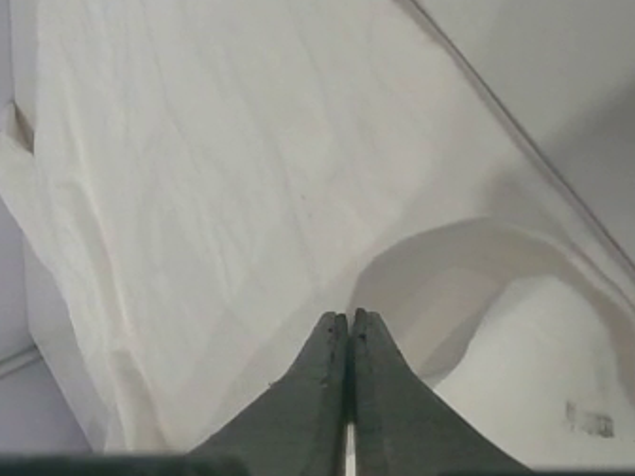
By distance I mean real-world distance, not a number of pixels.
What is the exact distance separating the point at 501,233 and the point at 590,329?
0.033 meters

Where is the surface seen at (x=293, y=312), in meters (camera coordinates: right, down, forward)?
(-0.010, 0.032, 0.316)

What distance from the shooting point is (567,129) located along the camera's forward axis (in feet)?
0.543

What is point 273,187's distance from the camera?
0.289 m

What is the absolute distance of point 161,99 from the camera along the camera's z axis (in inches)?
13.55

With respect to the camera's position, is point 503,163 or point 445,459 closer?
point 445,459

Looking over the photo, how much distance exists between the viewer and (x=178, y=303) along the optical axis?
1.444ft

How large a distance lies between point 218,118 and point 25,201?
1.160 feet

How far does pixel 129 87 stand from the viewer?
0.370m

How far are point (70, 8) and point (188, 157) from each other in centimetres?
11.9

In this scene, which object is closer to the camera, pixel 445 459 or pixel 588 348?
pixel 445 459

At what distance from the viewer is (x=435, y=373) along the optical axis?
0.236 m

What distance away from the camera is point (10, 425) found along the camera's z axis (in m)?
1.044

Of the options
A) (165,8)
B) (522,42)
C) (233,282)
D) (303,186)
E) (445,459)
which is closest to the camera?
(445,459)

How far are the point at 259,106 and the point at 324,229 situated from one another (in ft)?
0.168

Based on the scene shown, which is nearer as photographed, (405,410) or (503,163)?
(405,410)

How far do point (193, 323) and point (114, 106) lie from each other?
0.424 feet

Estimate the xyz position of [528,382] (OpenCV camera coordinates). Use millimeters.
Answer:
(59, 41, 204)

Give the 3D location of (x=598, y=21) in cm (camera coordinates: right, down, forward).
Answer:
(5.8, -4.5, 14.9)

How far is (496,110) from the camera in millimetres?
180

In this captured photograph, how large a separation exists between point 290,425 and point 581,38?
0.111 meters

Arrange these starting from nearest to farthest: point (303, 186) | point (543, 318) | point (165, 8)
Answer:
point (543, 318) < point (303, 186) < point (165, 8)

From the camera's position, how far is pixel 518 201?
18.3cm
